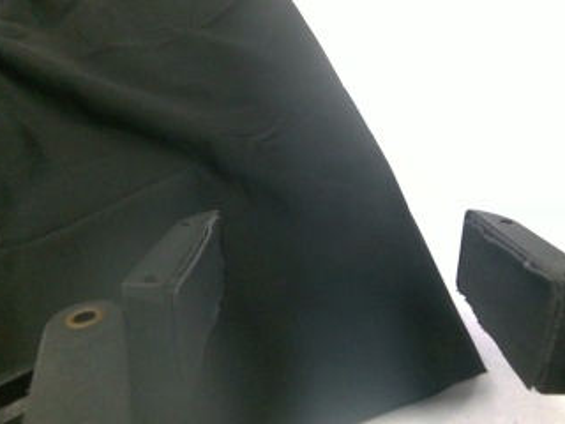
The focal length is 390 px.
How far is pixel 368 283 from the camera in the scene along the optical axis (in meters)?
0.120

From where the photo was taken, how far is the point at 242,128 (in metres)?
0.179

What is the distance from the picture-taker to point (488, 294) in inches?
3.24

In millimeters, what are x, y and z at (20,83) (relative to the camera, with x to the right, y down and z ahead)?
(-142, -69, 216)

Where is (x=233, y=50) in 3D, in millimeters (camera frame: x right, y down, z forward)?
(-25, -85, 204)

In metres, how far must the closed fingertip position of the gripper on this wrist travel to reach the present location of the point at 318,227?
0.030

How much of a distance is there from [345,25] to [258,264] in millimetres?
148

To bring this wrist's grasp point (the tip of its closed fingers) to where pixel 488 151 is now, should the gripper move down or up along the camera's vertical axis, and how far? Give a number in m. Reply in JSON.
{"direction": "up", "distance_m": 0.032}

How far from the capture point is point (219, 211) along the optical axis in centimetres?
16.0

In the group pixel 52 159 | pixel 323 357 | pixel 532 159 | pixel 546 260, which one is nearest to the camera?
pixel 546 260

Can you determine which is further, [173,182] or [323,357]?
[173,182]

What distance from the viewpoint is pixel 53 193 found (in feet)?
0.580

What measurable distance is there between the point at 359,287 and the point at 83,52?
0.670ft

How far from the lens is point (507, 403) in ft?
0.354

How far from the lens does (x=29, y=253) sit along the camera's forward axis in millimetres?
159

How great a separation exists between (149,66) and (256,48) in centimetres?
5.8

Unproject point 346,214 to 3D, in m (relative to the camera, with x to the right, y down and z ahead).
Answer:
(0.024, 0.001, 0.142)

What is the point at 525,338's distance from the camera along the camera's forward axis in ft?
0.233

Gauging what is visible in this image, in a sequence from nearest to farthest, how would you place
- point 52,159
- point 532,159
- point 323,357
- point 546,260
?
point 546,260 < point 323,357 < point 532,159 < point 52,159

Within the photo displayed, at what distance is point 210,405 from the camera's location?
0.104m

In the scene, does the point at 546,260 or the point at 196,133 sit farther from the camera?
the point at 196,133

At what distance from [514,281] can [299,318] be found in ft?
0.206

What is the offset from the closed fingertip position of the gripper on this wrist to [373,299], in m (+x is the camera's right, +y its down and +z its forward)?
(0.012, 0.020, 0.003)

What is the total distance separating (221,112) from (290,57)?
0.152 ft

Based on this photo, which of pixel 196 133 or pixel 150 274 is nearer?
pixel 150 274

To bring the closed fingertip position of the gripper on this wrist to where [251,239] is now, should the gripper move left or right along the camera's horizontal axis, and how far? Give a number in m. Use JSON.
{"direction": "left", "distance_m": 0.027}

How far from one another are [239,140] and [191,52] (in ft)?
0.229
